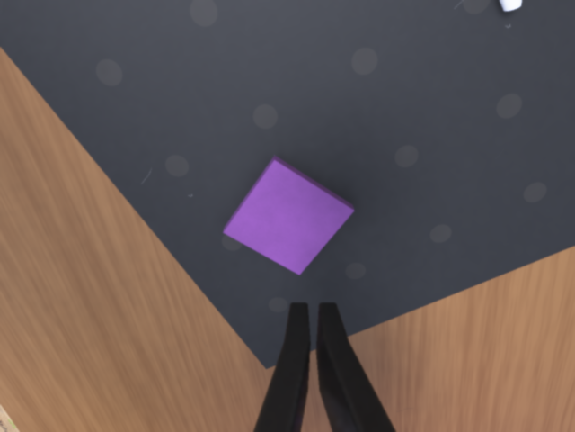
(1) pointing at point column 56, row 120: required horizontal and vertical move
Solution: 12.2 centimeters to the left and 4.2 centimeters up in the gripper's frame.
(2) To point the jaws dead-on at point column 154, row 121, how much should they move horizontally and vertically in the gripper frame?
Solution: Move 7.3 centimeters to the left and 4.2 centimeters up to align with point column 154, row 121.
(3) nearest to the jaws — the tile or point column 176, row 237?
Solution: Looks like the tile.
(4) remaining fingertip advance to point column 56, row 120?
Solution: That'd be 10.1 centimeters.
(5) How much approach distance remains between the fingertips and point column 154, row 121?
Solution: Around 9.9 centimeters forward.
